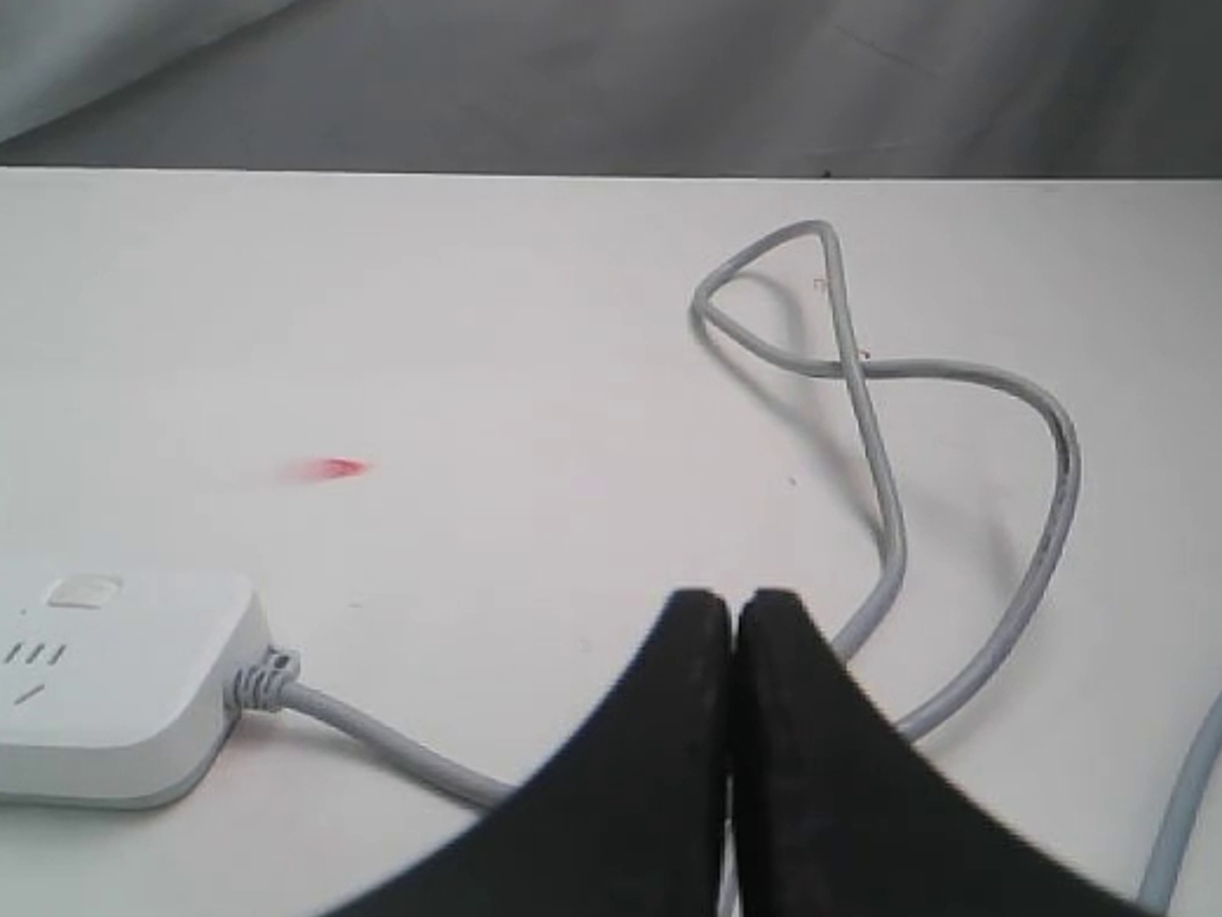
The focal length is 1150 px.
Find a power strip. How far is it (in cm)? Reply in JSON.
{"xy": [99, 678], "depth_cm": 31.5}
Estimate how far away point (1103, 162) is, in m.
0.96
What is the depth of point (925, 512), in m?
0.42
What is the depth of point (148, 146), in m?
0.94
